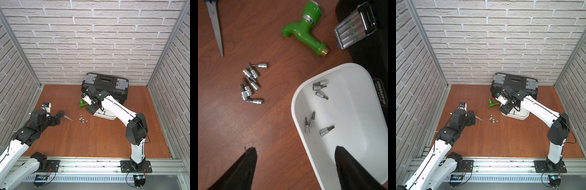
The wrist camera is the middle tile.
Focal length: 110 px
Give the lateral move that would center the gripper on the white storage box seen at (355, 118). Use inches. right: 5.7
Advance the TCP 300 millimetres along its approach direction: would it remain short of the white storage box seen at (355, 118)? No
